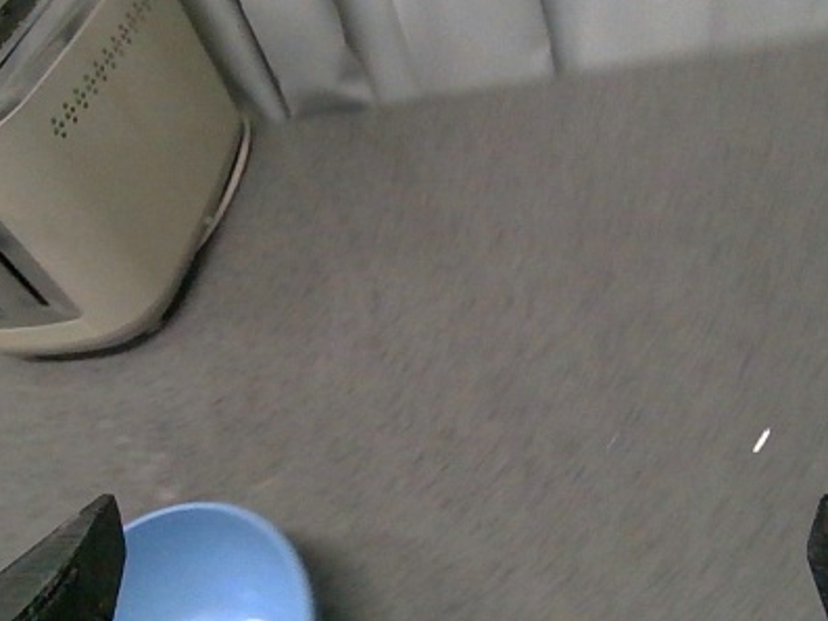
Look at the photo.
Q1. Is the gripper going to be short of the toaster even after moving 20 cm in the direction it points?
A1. Yes

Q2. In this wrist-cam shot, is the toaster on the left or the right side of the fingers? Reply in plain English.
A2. To line up with the toaster, the gripper must shift left.

